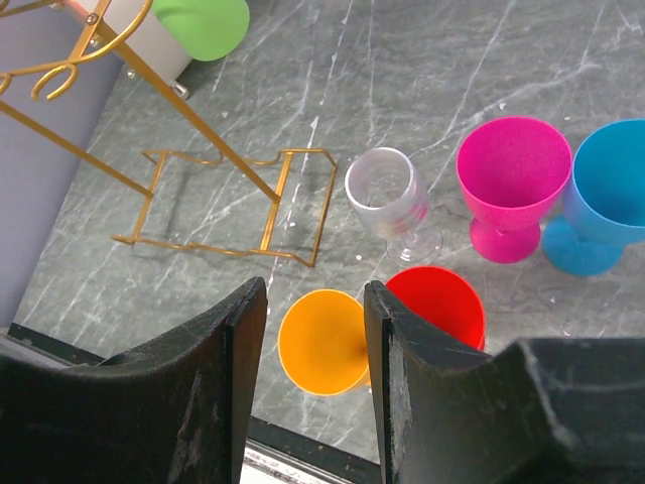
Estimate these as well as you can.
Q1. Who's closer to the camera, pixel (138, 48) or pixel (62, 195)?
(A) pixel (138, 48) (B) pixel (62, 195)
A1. (A) pixel (138, 48)

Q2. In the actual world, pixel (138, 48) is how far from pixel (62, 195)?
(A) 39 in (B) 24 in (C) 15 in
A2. (C) 15 in

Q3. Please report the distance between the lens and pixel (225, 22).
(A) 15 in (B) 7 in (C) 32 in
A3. (A) 15 in

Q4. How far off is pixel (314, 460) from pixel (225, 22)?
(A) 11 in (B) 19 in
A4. (B) 19 in

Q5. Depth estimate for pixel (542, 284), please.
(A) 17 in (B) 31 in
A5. (A) 17 in

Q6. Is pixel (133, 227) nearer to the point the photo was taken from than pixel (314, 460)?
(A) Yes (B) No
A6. (B) No

